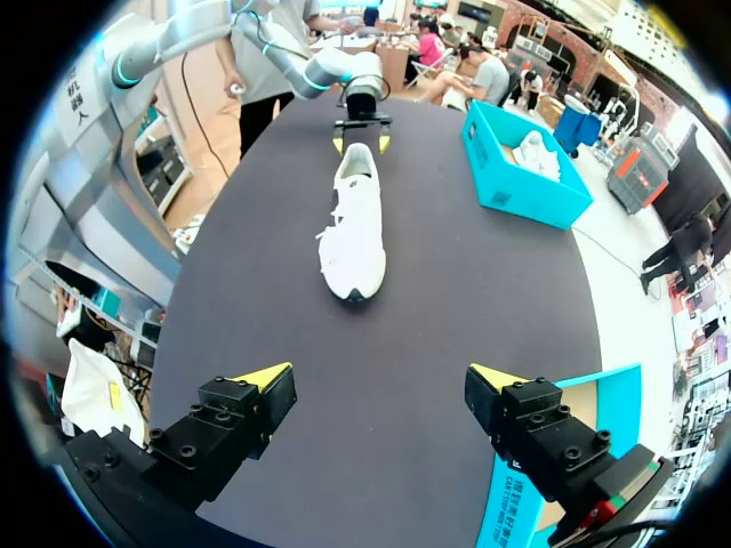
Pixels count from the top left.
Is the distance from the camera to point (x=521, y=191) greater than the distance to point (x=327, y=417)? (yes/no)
yes

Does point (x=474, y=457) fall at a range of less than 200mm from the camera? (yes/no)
no

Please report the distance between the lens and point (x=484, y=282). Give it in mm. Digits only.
432

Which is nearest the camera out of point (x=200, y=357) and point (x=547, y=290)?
point (x=200, y=357)

